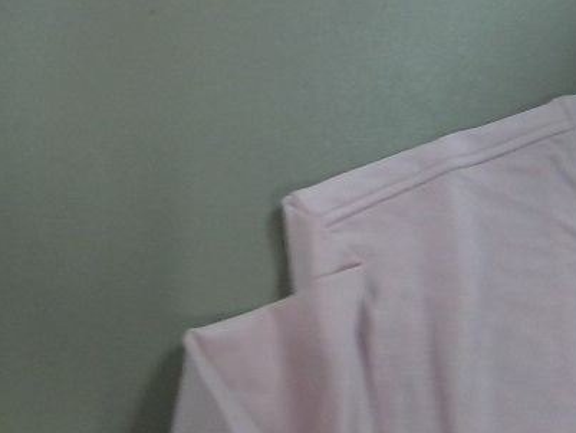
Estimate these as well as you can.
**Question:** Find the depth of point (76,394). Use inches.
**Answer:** 8.6 in

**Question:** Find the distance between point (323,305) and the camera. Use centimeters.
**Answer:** 24.8 cm

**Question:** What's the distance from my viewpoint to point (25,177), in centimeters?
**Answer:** 23.6 cm

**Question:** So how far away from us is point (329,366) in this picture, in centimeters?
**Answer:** 24.2 cm

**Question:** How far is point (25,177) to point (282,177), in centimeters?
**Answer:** 9.6 cm

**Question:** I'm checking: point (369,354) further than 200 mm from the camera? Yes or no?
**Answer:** yes

